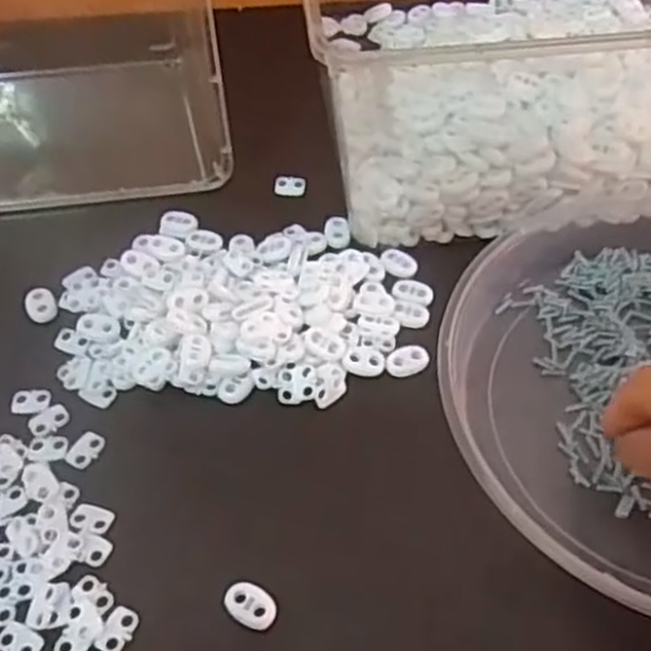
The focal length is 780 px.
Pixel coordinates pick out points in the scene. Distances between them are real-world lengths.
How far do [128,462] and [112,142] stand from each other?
0.308 meters

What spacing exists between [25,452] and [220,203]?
7.43 inches

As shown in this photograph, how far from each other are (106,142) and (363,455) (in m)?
0.348

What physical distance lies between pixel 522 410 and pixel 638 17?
360mm

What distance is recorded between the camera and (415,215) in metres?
0.433

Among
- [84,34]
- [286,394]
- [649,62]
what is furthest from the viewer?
[84,34]

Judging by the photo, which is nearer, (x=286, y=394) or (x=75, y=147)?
(x=286, y=394)

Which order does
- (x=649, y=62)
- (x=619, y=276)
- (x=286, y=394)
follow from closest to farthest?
(x=286, y=394) → (x=619, y=276) → (x=649, y=62)

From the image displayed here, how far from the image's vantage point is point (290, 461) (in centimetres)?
37.9

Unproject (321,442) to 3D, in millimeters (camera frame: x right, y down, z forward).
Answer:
(-2, 58, 387)

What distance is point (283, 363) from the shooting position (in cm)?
39.9

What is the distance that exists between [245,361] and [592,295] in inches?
7.67

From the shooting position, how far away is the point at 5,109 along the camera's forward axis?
23.33 inches

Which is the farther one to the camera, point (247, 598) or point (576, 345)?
point (576, 345)

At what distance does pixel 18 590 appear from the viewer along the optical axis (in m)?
0.337

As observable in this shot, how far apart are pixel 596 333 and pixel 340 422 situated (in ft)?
0.483

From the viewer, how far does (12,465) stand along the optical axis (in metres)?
0.372

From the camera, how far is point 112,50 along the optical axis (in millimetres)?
584

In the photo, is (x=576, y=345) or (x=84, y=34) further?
(x=84, y=34)

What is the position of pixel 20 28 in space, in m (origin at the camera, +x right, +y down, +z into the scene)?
(-0.225, -0.219, 0.580)

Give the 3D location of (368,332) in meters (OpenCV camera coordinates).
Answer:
(0.023, 0.004, 0.412)

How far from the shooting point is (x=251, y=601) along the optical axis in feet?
1.076

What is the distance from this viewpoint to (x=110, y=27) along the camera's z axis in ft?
1.900
